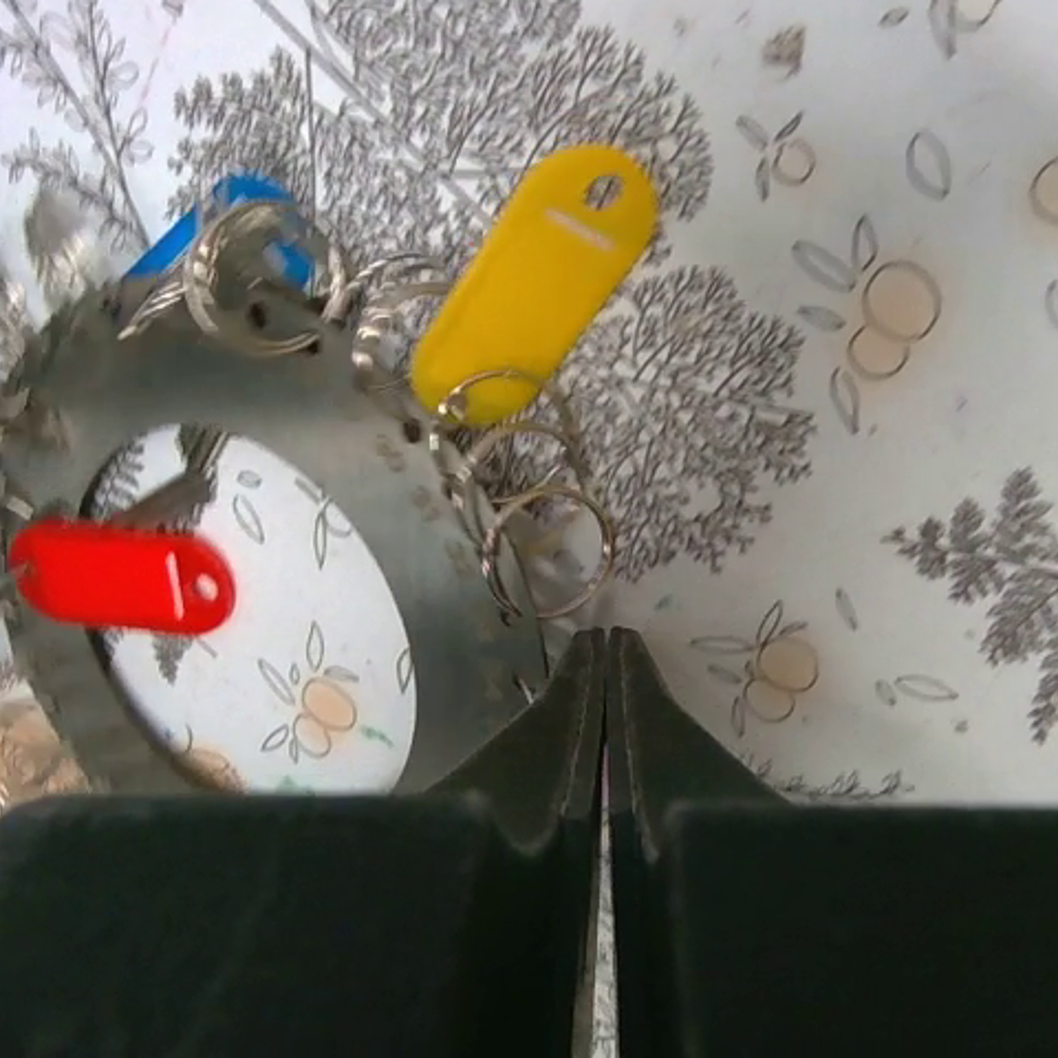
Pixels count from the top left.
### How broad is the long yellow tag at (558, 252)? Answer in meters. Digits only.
0.020

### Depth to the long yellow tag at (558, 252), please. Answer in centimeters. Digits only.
12.7

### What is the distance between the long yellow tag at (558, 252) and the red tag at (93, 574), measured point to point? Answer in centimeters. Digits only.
12.1

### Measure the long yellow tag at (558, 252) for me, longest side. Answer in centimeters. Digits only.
3.9

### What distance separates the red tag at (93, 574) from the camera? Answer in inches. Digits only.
6.9

